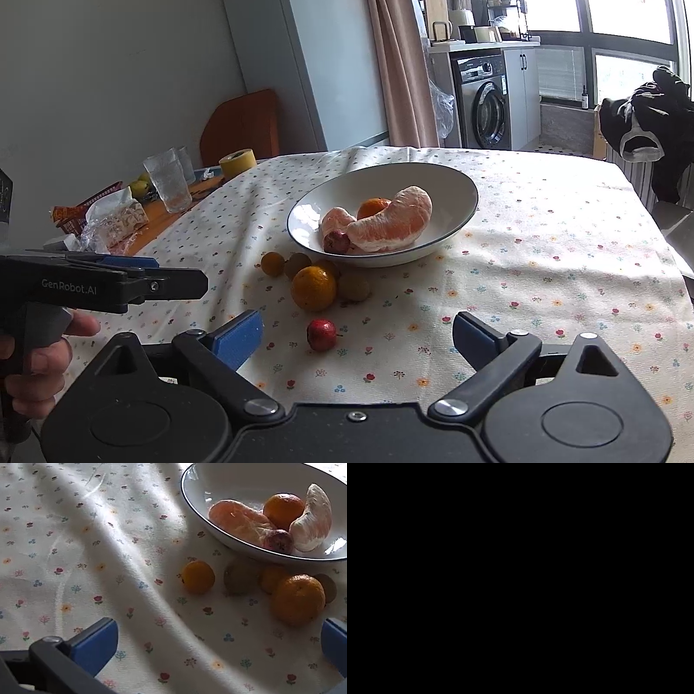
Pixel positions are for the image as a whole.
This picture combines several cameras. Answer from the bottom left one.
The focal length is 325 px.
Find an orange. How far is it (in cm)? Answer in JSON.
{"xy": [297, 599], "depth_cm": 22.1}
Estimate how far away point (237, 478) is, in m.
0.379
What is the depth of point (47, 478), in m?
0.345
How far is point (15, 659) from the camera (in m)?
0.079
